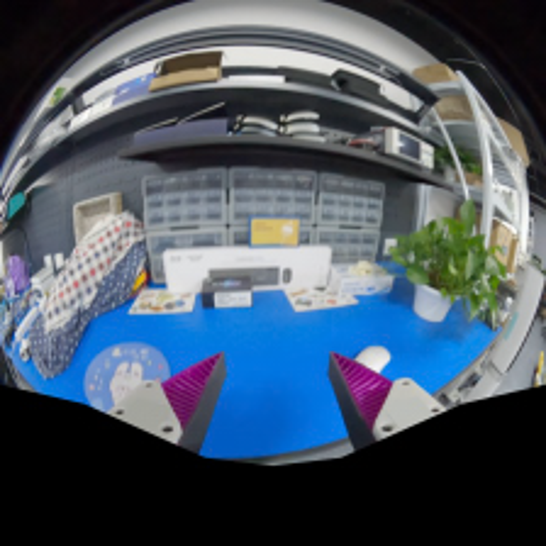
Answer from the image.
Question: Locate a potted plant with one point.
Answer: (452, 257)

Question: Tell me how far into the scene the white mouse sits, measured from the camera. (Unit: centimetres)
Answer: 35.2

